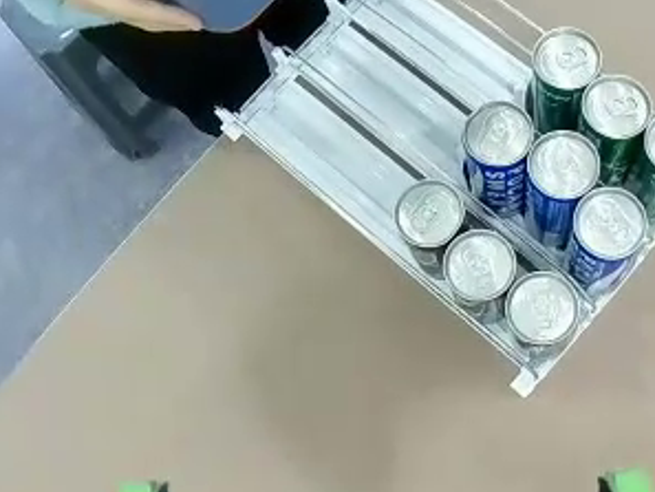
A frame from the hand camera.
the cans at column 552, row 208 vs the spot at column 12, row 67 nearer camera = cans at column 552, row 208
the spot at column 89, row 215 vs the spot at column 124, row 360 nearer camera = spot at column 124, row 360
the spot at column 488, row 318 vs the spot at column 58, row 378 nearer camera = spot at column 488, row 318
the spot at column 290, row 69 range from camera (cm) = 75.4
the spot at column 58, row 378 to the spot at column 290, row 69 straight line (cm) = 37.4
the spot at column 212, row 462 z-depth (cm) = 68.4
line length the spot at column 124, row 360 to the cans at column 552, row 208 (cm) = 41.4
